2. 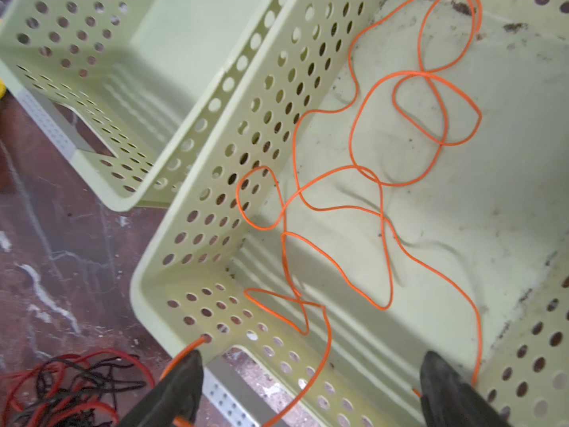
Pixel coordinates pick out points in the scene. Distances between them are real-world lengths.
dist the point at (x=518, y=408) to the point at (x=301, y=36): 9 inches
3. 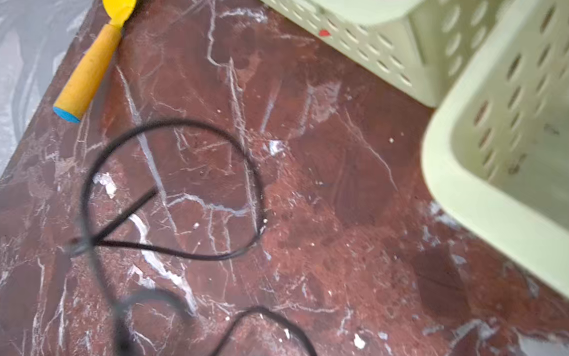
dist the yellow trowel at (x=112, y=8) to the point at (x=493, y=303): 17 inches
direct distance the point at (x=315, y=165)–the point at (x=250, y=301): 3 inches
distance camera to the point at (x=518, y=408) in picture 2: 5 inches
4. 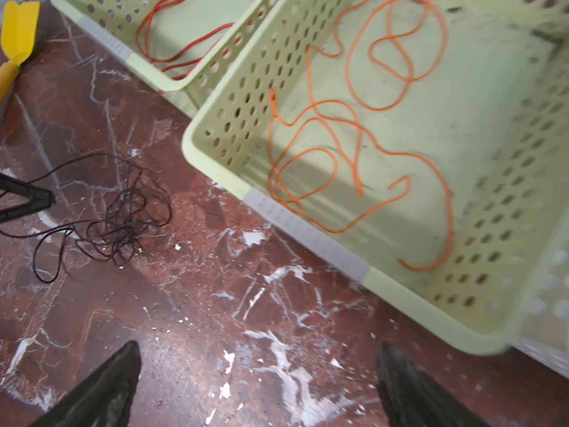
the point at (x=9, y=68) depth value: 12 inches
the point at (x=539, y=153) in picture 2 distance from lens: 6 inches
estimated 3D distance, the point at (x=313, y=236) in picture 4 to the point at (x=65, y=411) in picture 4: 5 inches
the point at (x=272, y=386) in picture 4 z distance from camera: 8 inches
